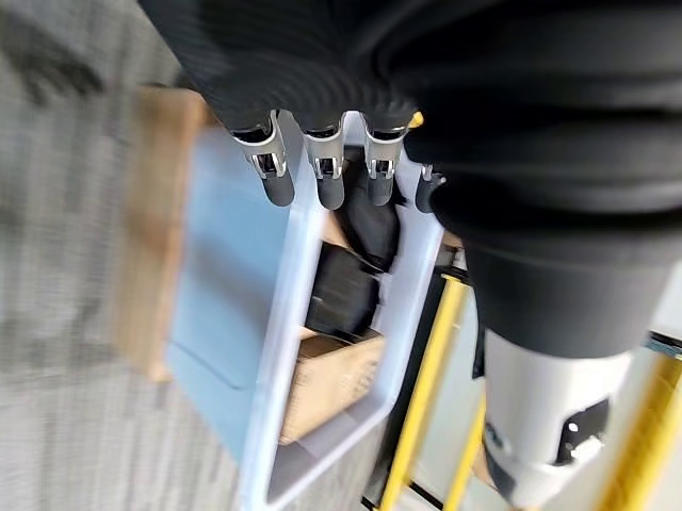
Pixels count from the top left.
**In this picture, how far from the camera is the point at (39, 258)?
a) 27.1 inches
b) 13.7 inches
c) 38.1 inches
d) 19.2 inches**
d

**Which is at less depth: the point at (168, 199) or the point at (605, 385)?
a) the point at (168, 199)
b) the point at (605, 385)**
b

**Give the depth of the point at (322, 323) relative to the camera.
a) 17.1 inches
b) 9.9 inches**
a

